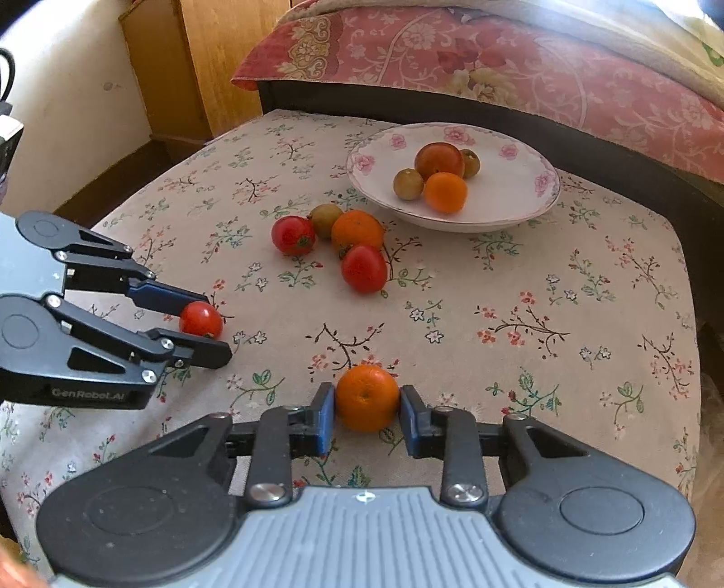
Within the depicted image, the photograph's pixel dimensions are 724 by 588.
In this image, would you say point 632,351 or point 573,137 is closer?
point 632,351

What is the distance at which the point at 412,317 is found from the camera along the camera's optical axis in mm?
202

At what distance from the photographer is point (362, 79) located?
36.0 cm

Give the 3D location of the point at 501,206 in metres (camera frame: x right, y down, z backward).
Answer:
(0.112, -0.087, -0.250)

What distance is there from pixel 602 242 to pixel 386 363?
0.693 ft

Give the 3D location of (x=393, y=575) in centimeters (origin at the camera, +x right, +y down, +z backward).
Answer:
(0.4, 3.8, -3.9)

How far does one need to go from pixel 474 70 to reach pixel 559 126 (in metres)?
0.111

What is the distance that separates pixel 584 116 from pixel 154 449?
40.3 centimetres

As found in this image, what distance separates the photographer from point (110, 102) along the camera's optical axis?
722 mm

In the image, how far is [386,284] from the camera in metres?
0.220

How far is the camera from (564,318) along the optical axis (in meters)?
0.189

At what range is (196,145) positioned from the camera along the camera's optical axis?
2.525 ft

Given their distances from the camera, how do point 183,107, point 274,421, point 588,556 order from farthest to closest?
point 183,107
point 274,421
point 588,556

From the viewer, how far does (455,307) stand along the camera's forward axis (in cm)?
20.3

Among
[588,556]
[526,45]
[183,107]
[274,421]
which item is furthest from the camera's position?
[183,107]

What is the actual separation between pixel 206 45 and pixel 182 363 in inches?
33.64

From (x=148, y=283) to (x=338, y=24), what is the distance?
0.420 m

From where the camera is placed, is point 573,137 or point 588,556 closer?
point 588,556

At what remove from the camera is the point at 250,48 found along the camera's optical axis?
66.2 cm

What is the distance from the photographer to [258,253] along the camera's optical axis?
249 mm

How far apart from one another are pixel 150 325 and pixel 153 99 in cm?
104.5

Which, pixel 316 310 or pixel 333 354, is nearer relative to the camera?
pixel 333 354

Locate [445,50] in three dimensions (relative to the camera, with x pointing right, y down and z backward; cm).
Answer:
(9.3, -30.0, -28.9)
